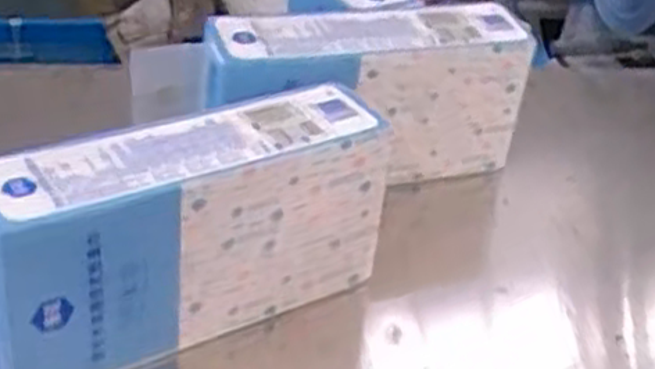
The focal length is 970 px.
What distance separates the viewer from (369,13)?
3.262 ft

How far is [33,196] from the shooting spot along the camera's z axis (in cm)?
66.5

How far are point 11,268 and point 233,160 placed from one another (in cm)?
17.3

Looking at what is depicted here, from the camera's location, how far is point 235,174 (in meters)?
0.718

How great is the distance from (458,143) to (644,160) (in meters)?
1.035

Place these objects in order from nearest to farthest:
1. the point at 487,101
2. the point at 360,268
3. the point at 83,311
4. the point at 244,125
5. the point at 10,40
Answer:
the point at 83,311, the point at 244,125, the point at 360,268, the point at 487,101, the point at 10,40

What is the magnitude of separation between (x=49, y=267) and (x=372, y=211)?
28.2 cm

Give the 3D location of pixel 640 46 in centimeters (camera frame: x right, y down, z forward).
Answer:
(83.4, -36.8, 254.6)

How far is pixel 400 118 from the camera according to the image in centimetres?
95.9

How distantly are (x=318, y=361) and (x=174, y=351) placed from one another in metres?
0.150

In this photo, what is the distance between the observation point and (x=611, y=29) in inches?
101.40

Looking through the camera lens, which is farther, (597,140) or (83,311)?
(597,140)

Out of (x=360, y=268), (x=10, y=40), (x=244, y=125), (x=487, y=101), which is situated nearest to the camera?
(x=244, y=125)

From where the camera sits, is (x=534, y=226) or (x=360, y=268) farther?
(x=534, y=226)

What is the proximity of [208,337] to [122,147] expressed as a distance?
170mm

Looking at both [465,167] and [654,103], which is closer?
[465,167]

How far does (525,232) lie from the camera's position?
1.029 metres

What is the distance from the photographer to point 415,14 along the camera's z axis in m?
0.969

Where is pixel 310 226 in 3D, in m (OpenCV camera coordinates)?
(-0.014, 0.034, 0.791)

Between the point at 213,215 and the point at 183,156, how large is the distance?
0.049 meters

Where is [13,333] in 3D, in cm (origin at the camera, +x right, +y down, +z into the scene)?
(-21.5, 10.2, 67.9)

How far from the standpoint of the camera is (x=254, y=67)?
0.882 meters

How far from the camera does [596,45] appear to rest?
2.670 metres
